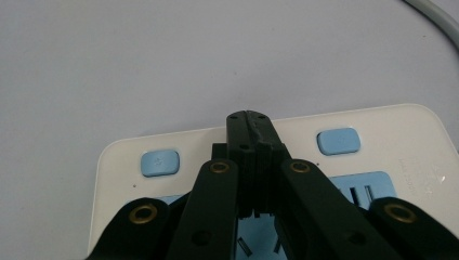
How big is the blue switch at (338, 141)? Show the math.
True size ≈ 1.8 cm
Edge pixels: (318, 144), (358, 139)
Size in pixels = √((358 - 318)² + (144 - 139)²) = 40 px
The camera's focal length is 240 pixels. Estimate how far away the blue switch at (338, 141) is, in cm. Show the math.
Distance = focal length · true size / size in pixels = 240 · 1.8 / 40 = 10.8 cm
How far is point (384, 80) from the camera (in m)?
0.153
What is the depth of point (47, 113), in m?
0.163
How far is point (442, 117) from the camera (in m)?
0.141
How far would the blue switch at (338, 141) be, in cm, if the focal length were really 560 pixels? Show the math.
Distance = focal length · true size / size in pixels = 560 · 1.8 / 40 = 25.2 cm
